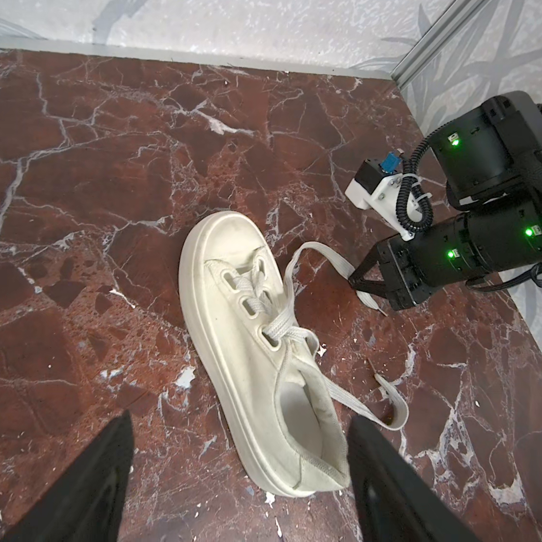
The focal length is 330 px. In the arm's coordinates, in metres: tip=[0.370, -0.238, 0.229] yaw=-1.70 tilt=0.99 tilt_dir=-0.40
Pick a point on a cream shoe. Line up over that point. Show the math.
Cream shoe: at (243, 342)
Going straight down, the gripper lands at: (135, 430)
Offset right in the image: about 0.073 m
Offset up in the image: about 0.061 m
Image right, in the arm's axes = (cos(yaw), sin(yaw)) = (cos(-1.70), sin(-1.70)) = (-0.129, -0.992)
Image up, in the arm's axes = (-sin(yaw), cos(yaw)) = (0.992, -0.129)
Move = offset right * image right + offset up * image up = 0.073 * (-0.129, -0.992) + 0.061 * (0.992, -0.129) = (0.051, -0.080) m
New position = tip + move = (0.370, -0.238) + (0.051, -0.080) = (0.421, -0.318) m
Distance to move = sqrt(0.051^2 + (-0.080)^2) = 0.095 m
Lined up before moving (within 0.02 m)? 0.095 >= 0.02, so no
